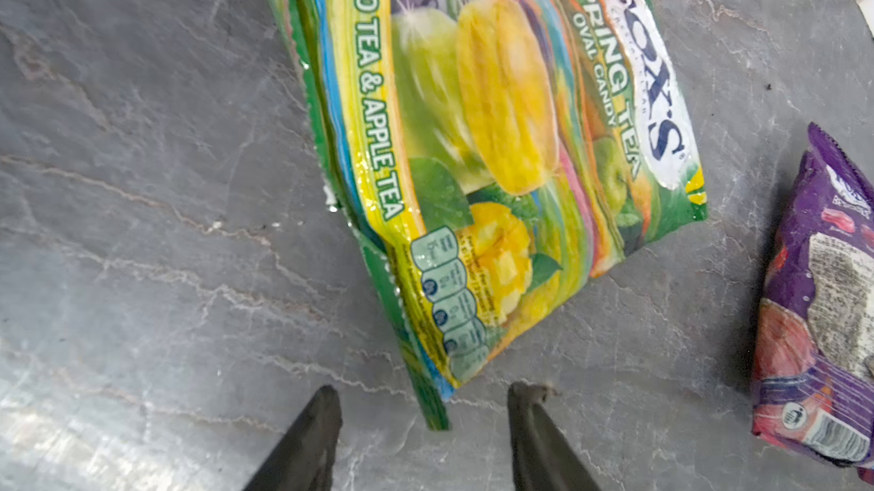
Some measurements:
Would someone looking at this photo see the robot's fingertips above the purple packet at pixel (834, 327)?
No
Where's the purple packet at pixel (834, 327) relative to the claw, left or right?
Right
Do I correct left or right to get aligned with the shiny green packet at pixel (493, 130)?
Right
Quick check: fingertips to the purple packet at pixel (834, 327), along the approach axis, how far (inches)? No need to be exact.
3 inches
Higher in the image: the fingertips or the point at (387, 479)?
The fingertips
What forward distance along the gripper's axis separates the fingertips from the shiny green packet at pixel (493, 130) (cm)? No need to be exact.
3 centimeters
